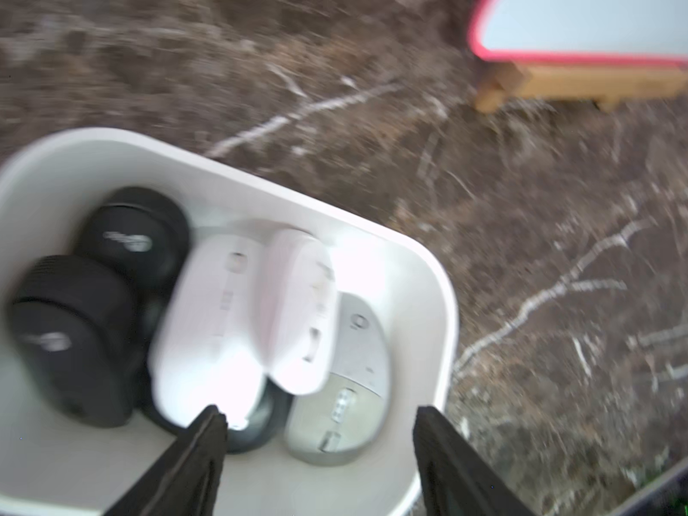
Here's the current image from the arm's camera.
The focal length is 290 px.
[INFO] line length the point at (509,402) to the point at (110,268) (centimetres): 33
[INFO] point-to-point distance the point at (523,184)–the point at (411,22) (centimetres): 18
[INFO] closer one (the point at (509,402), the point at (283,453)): point at (283,453)
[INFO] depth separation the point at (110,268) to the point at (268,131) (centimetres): 7
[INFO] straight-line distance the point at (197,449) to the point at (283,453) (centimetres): 15
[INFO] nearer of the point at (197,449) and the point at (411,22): point at (197,449)
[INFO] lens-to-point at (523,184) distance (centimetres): 29
